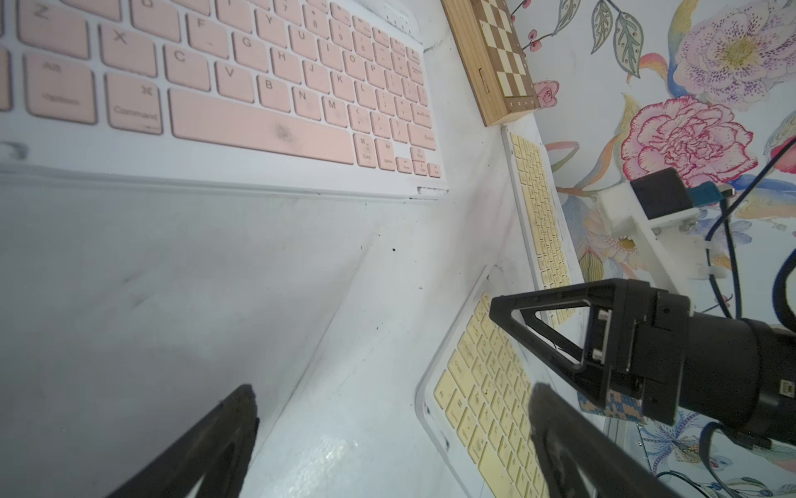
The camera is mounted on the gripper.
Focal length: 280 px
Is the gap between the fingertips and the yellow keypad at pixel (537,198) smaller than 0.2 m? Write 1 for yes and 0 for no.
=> 0
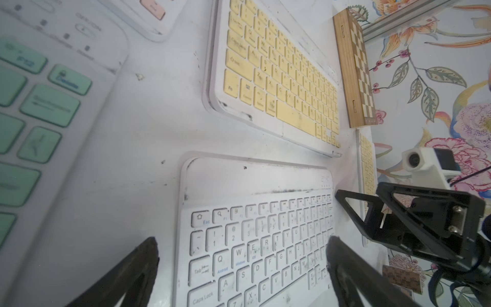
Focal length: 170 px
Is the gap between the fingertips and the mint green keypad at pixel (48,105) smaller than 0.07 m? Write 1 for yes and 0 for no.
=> 0
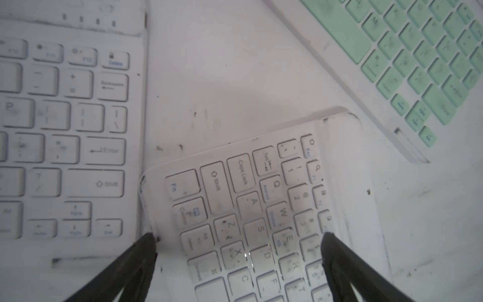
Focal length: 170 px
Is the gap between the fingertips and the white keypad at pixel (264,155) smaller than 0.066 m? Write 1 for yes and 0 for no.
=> 1
